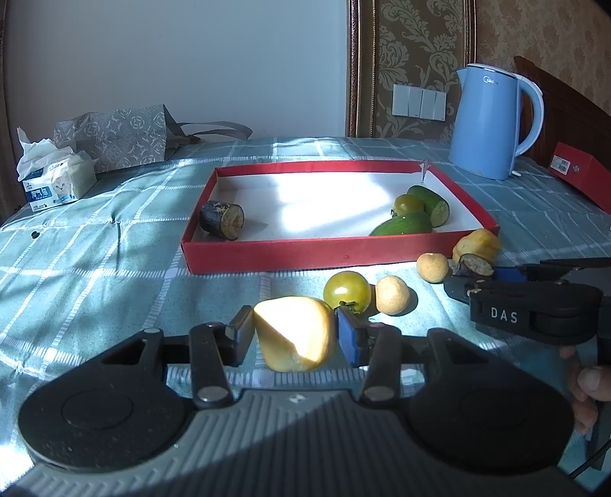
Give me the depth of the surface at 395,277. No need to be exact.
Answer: 201 mm
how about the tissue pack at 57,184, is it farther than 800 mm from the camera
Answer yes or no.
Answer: no
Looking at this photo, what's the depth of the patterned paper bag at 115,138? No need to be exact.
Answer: 468 mm
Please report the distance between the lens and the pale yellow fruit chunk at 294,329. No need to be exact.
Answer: 129 mm
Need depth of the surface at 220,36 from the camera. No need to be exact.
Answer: 612 mm
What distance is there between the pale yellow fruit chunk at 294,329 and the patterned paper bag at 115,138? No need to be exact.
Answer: 563 mm
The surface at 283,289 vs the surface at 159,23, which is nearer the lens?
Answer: the surface at 283,289
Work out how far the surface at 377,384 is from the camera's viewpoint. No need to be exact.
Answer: 63 mm
